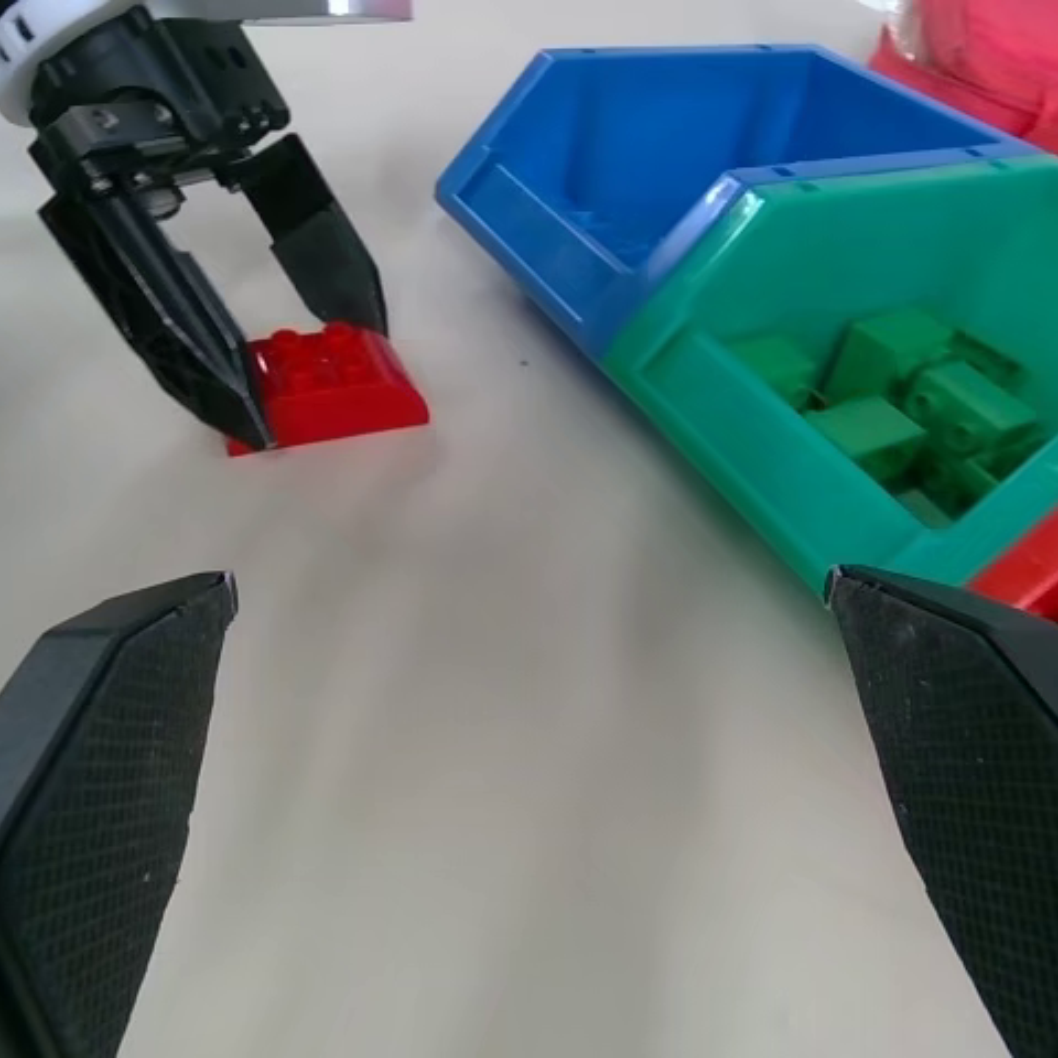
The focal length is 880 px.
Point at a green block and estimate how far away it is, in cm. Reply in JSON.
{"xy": [867, 428], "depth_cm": 23.9}
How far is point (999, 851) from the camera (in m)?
0.071
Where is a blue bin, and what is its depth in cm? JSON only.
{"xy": [611, 155], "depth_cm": 33.8}
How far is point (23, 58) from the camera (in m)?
0.202
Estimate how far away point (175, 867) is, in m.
0.082
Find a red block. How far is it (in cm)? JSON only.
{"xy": [333, 384], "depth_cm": 25.2}
